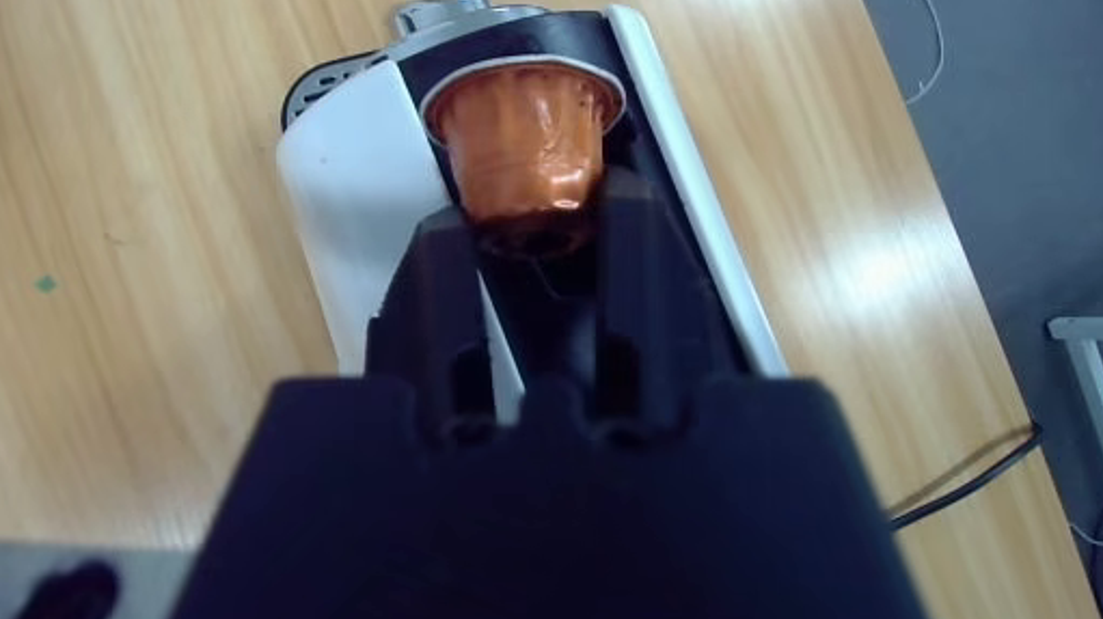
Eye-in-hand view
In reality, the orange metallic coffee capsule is 3 cm wide.
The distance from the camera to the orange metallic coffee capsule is 11 cm.
